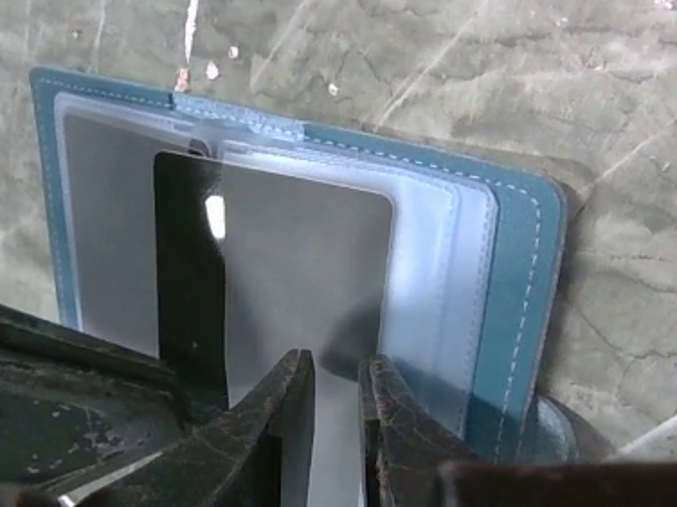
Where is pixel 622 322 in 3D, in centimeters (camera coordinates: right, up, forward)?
(4.9, -1.2, 11.9)

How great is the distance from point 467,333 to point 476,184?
29 mm

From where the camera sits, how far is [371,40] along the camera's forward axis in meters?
0.14

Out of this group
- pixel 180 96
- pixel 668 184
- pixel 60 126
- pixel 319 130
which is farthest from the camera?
pixel 60 126

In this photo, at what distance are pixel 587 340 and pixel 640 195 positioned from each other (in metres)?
0.03

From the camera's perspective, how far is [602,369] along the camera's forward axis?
0.12m

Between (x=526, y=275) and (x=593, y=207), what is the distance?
0.02 meters

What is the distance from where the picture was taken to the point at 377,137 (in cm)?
13.9

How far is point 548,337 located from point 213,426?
0.210 ft

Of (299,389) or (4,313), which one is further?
(4,313)

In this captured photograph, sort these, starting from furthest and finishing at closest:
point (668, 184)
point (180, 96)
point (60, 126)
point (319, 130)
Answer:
point (60, 126) > point (180, 96) > point (319, 130) > point (668, 184)

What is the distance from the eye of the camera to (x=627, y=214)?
0.373 ft

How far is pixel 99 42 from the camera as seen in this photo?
189 millimetres

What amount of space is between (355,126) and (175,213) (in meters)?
0.06

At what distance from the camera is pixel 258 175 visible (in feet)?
0.51

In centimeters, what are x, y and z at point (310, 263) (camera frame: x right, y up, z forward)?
(-0.6, -0.2, 15.4)

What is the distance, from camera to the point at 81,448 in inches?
5.73

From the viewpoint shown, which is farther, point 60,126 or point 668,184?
point 60,126

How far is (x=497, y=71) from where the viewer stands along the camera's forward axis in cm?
12.1

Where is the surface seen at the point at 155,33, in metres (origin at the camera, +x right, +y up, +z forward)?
(-0.044, 0.053, 0.174)

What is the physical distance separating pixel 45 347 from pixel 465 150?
94mm

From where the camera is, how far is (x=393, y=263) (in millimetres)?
141

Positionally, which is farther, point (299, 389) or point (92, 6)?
point (92, 6)
